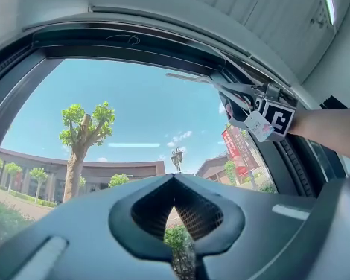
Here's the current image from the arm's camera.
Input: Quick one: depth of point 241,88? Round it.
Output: approximately 23 cm
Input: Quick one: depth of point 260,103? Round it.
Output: approximately 18 cm
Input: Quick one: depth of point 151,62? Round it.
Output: approximately 36 cm
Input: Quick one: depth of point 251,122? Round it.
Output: approximately 19 cm
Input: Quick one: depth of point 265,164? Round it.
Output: approximately 28 cm
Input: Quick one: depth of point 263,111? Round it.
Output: approximately 17 cm
